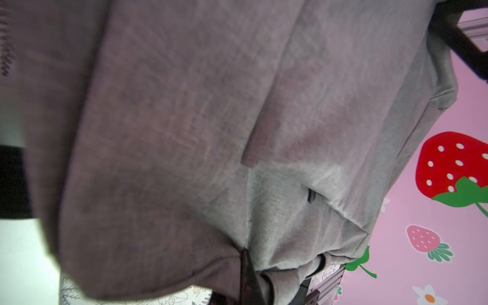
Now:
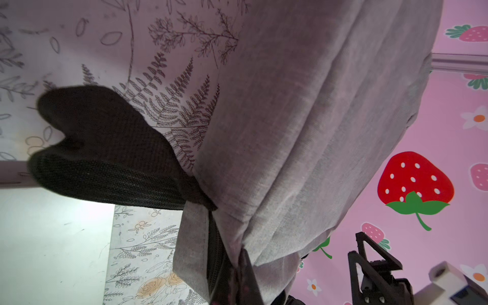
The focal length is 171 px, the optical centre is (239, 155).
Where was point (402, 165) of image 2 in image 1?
[441, 148]
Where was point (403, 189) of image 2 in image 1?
[450, 176]
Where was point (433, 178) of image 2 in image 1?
[485, 156]
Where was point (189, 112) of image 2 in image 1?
hidden
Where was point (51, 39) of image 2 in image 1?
out of view
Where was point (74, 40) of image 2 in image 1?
out of view
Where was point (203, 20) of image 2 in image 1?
out of view
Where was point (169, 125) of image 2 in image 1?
hidden
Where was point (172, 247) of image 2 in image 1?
hidden
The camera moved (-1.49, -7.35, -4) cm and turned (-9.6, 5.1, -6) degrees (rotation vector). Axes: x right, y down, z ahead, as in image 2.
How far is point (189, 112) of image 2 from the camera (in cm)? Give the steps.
Match in image 1: hidden, so can't triangulate
Estimated depth ≈ 14.6 cm
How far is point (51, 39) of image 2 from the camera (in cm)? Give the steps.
Match in image 1: out of view, so can't triangulate
Estimated depth ≈ 8.5 cm
